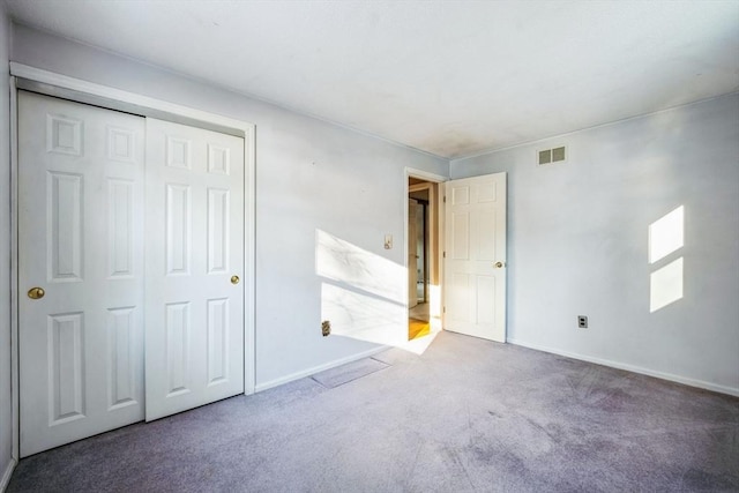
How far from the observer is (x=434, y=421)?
227 cm

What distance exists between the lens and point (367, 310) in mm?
3564

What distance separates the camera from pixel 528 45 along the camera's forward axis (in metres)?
2.01

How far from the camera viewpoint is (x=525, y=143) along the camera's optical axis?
3855 millimetres

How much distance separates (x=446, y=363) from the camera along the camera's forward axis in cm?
337

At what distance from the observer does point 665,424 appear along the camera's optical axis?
2236 mm

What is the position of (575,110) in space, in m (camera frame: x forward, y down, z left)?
(2.95, -1.20, -1.81)

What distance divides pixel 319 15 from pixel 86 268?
202 cm

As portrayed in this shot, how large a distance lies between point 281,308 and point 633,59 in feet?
10.0

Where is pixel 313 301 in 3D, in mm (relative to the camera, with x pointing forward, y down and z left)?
(3059, 506, 511)

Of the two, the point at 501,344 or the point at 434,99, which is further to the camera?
the point at 501,344

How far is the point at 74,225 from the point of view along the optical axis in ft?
6.61

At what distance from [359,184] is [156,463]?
268 centimetres

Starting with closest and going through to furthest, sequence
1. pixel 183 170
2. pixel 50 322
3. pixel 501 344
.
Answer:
pixel 50 322 → pixel 183 170 → pixel 501 344

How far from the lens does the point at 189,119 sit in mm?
2389

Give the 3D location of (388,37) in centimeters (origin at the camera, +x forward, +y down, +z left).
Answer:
(193, -120, -11)

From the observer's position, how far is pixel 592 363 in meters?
3.37

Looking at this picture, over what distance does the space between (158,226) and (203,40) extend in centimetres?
121

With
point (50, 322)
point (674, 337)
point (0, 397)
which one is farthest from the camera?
point (674, 337)

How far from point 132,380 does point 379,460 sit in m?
1.69

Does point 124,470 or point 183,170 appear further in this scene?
point 183,170

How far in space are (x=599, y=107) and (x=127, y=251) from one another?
3.85 metres

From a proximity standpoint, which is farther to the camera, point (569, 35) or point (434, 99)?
point (434, 99)
